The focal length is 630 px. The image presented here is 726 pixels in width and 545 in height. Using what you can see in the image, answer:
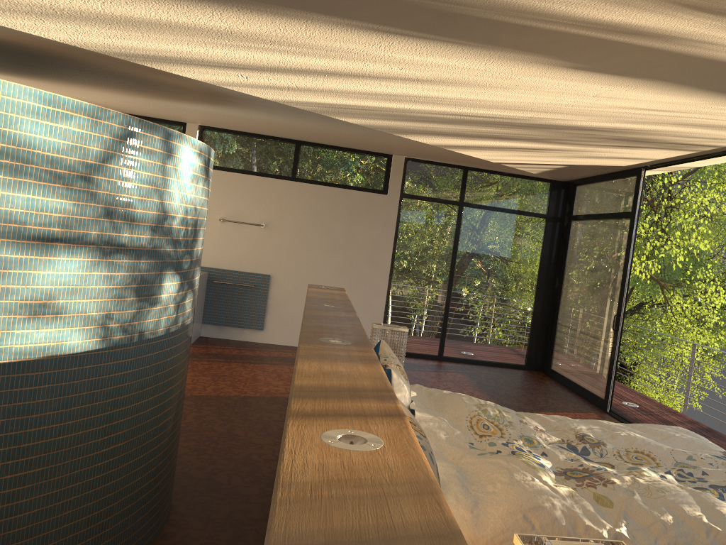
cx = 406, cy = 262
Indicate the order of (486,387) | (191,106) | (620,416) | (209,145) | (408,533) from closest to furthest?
(408,533), (191,106), (620,416), (486,387), (209,145)

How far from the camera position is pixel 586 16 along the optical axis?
5.55ft

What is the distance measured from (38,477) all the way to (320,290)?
114 inches

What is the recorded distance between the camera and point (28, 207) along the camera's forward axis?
1881 millimetres

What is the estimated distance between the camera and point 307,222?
756 centimetres

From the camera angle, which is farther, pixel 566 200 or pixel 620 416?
pixel 566 200

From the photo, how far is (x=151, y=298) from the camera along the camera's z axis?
2.38m

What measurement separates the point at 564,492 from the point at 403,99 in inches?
67.4

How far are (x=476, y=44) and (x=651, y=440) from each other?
2.26 meters

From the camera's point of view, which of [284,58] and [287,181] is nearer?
[284,58]

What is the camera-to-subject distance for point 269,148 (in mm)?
7540

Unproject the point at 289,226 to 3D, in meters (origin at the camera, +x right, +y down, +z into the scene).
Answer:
(-1.41, -0.45, 7.54)

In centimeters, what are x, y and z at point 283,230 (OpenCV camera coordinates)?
(-148, -39, 753)

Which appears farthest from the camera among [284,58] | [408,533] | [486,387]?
[486,387]

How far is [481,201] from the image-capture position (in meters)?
7.97

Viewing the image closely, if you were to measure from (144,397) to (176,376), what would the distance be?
11.3 inches

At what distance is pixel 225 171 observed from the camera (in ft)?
24.5

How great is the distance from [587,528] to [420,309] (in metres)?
5.93

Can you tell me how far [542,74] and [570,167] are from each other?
4033mm

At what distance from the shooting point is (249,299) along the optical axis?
7.49 metres

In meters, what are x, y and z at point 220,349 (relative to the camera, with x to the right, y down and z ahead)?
(-2.04, 0.94, 6.85)

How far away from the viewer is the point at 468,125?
11.5 feet

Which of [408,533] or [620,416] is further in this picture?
[620,416]
